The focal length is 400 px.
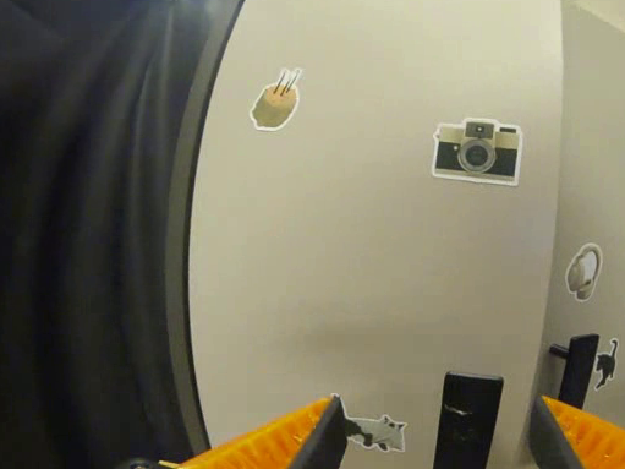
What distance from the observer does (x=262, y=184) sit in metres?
0.20

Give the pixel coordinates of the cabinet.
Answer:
(394, 276)

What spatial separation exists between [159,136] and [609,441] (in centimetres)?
67.7

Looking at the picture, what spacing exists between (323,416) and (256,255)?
98 millimetres

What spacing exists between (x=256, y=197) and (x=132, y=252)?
498 mm

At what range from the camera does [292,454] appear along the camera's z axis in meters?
0.11

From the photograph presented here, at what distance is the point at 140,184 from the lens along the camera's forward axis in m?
0.61

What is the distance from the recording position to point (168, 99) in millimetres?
592

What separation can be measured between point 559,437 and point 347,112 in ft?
0.58

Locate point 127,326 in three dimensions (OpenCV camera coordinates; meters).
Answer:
(-0.326, 0.168, 0.598)

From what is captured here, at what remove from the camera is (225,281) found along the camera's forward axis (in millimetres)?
209

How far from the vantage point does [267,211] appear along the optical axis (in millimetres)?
196

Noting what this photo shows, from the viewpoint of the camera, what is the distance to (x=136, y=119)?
58.8cm

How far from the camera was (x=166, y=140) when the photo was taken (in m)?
0.60

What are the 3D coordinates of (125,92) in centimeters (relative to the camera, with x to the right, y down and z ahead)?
(-33.0, -24.8, 55.5)
